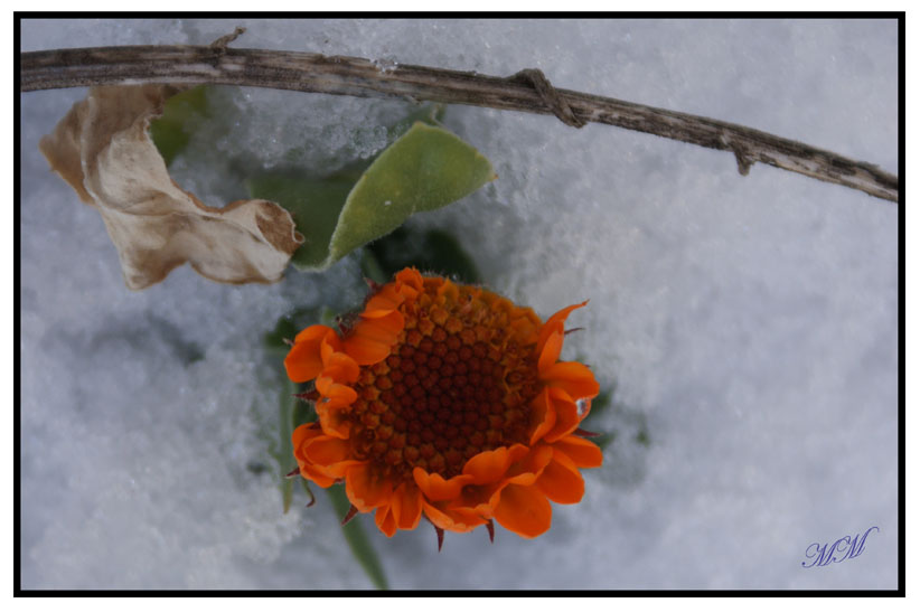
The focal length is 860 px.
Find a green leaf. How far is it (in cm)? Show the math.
Pixel: (375, 194)
Opposite edges: (294, 220), (480, 156)
Apparent size = √((480 - 294)² + (220 - 156)²) = 197 px
Physical size ≈ 2.4 cm
Distance = focal length × physical size / apparent size = 860 × 2.4 / 197 = 10.5 cm
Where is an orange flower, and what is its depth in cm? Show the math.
Pixel: (446, 410)
Opposite edges: (287, 369), (598, 448)
Apparent size = √((598 - 287)² + (448 - 369)²) = 321 px
Physical size ≈ 3.9 cm
Distance = focal length × physical size / apparent size = 860 × 3.9 / 321 = 10.4 cm
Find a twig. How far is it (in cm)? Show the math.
Pixel: (435, 91)
Opposite edges: (26, 57), (892, 178)
Apparent size = √((892 - 26)² + (178 - 57)²) = 874 px
Physical size ≈ 10.9 cm
Distance = focal length × physical size / apparent size = 860 × 10.9 / 874 = 10.7 cm
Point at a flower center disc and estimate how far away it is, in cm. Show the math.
Pixel: (449, 384)
Opposite edges: (375, 464), (516, 308)
Apparent size = √((516 - 375)² + (464 - 308)²) = 210 px
Physical size ≈ 2.6 cm
Distance = focal length × physical size / apparent size = 860 × 2.6 / 210 = 10.6 cm
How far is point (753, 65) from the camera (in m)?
0.13
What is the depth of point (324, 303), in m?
0.12
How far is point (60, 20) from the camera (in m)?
0.12
